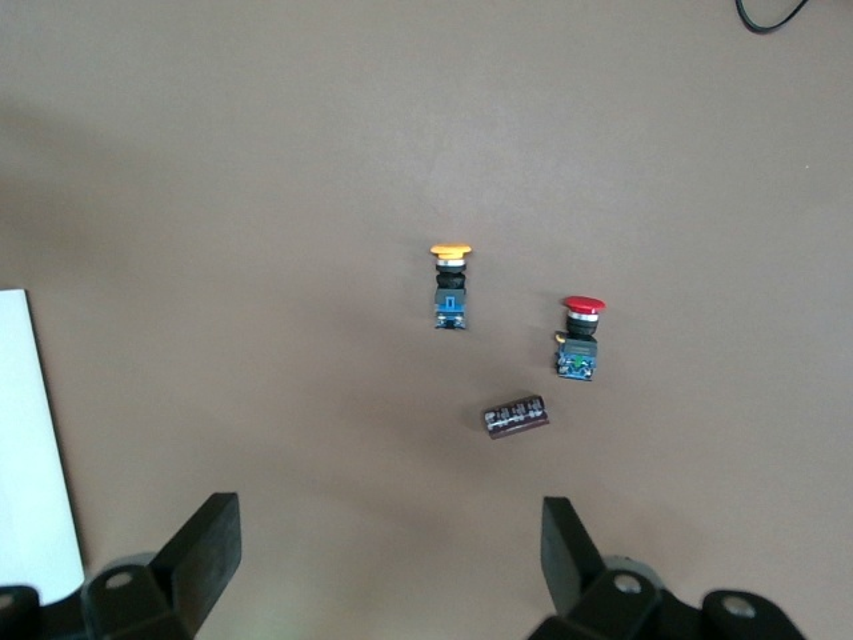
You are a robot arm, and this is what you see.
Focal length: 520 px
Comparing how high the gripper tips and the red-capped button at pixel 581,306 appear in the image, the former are lower.
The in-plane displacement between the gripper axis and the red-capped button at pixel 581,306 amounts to 6 inches right and 1 inch up.
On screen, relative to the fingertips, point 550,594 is lower.
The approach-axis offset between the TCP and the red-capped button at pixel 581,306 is 13 inches.
